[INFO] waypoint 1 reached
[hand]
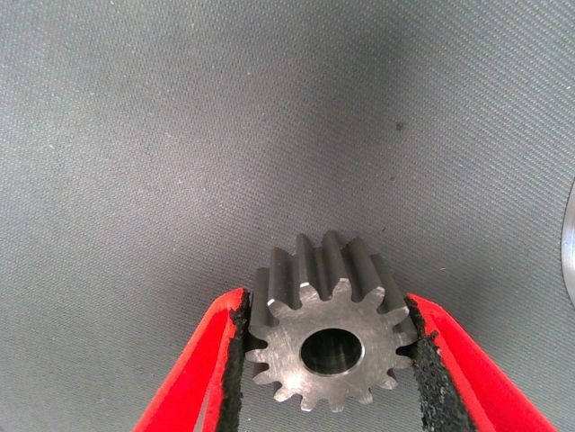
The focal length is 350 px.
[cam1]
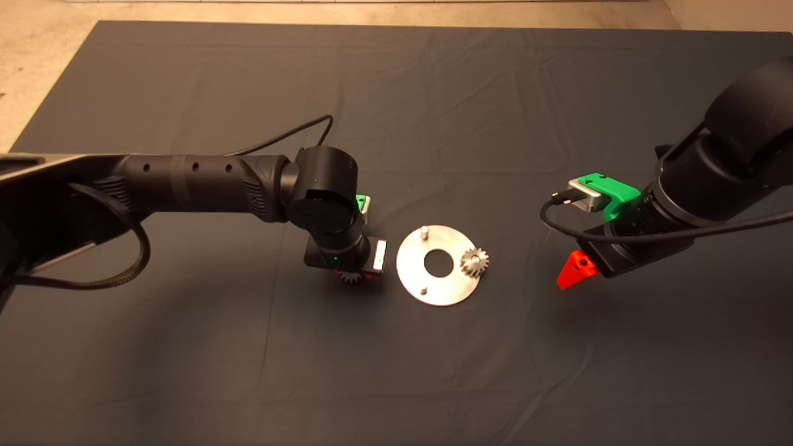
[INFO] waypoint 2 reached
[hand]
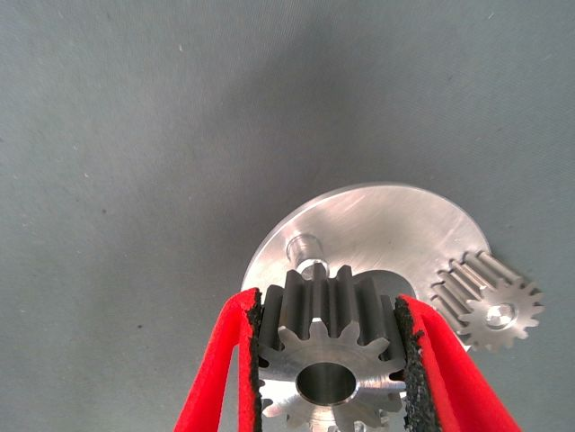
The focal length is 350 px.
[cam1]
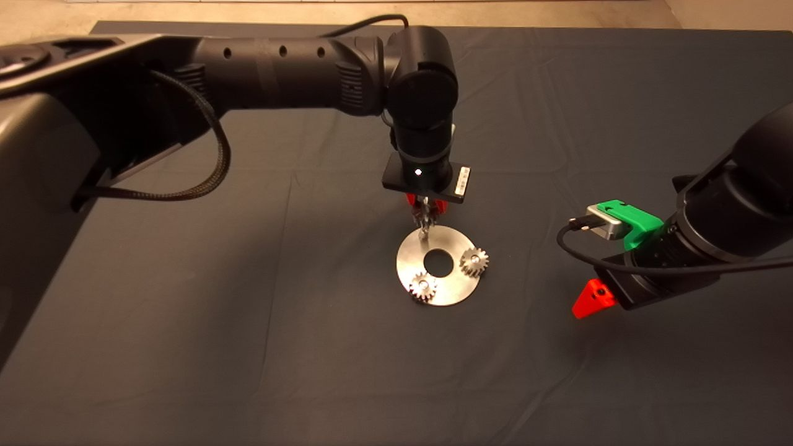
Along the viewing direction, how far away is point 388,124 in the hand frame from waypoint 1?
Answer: 8.4 cm
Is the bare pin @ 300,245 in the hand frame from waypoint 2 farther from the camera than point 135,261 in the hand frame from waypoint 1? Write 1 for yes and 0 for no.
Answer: 1
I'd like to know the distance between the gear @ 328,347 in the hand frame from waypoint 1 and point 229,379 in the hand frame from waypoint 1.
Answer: 3.1 cm
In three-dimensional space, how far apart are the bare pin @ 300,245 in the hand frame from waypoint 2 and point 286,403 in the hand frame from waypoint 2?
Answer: 7.1 cm
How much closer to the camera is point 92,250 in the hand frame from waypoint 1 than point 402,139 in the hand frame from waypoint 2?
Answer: 6.0 cm
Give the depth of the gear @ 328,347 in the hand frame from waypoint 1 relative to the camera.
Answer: 9.0 cm
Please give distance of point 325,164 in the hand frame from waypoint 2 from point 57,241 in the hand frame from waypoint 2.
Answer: 12.2 cm
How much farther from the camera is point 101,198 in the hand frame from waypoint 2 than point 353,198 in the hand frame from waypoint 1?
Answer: 5.6 cm
